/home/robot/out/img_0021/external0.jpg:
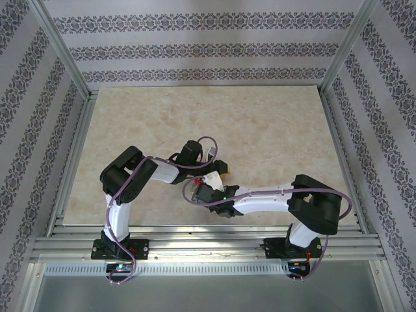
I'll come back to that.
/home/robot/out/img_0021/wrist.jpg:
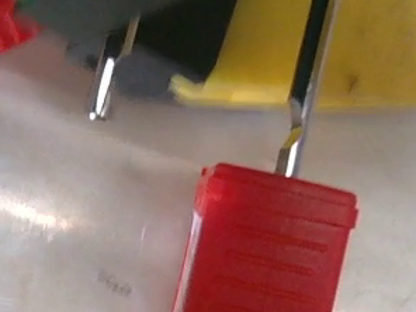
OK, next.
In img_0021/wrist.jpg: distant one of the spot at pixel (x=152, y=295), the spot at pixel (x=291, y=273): spot at pixel (x=152, y=295)
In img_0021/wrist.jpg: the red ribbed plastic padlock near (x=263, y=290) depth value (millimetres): 76
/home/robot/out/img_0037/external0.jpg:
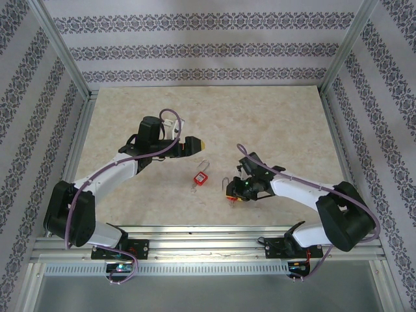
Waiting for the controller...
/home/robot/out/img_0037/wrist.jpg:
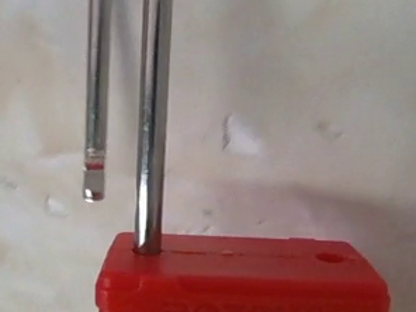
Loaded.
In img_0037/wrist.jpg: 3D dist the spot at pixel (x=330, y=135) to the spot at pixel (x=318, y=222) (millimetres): 16
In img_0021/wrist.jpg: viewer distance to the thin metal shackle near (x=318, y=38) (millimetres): 95
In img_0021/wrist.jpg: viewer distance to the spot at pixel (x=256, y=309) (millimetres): 76
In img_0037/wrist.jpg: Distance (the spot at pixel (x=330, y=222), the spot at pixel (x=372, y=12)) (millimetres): 35
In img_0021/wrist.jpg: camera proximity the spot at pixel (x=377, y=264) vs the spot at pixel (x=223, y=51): spot at pixel (x=223, y=51)
